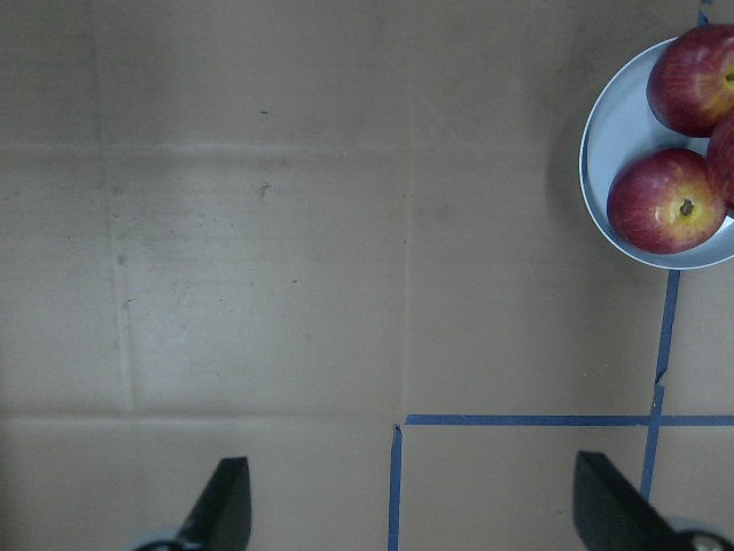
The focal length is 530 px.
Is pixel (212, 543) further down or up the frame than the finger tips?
down
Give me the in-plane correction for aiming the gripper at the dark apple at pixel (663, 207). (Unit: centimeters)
19.9 cm to the right / 8.7 cm up
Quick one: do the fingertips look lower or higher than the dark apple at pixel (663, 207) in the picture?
lower
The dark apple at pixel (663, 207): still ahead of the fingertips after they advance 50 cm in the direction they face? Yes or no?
no
